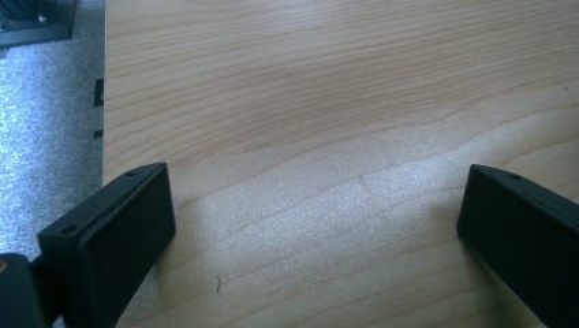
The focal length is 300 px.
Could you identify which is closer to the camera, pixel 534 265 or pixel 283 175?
pixel 534 265

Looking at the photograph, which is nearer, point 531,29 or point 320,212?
point 320,212

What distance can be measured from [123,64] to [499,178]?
0.14 meters

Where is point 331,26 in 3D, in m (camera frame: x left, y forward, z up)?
(-0.020, 0.139, 0.065)

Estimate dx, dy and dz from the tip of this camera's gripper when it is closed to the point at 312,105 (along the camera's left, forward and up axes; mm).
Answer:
(0, 6, 31)

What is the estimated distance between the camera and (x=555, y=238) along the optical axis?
2.39 inches

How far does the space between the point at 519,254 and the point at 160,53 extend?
146 millimetres

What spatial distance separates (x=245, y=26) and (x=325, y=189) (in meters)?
0.09

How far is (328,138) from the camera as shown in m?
0.11

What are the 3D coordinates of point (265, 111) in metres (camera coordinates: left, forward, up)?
(0.009, 0.118, 0.021)

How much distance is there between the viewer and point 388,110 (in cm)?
11.9

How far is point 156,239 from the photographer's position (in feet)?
0.25

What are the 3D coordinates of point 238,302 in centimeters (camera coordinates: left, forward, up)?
(1.5, 8.9, -4.2)

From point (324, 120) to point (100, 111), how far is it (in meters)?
0.97

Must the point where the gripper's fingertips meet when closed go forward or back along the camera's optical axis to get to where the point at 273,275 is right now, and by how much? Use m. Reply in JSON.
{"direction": "back", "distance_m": 0.022}

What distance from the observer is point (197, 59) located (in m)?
0.13

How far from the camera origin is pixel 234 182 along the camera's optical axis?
0.346 feet

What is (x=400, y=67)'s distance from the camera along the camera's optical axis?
12.9cm

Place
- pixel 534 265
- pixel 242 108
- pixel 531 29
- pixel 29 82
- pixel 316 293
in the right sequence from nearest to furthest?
1. pixel 534 265
2. pixel 316 293
3. pixel 242 108
4. pixel 531 29
5. pixel 29 82

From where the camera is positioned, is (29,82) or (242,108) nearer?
(242,108)

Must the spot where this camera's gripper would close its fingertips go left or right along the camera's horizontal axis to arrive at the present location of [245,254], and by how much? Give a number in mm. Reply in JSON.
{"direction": "left", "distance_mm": 24}

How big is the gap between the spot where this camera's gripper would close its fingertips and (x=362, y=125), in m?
0.03

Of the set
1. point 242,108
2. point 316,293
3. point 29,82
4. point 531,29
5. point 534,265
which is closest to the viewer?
point 534,265

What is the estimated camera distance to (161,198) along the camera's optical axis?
7.9 cm

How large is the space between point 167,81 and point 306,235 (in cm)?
8.6

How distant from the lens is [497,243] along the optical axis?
7.4cm

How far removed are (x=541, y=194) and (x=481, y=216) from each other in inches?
0.56
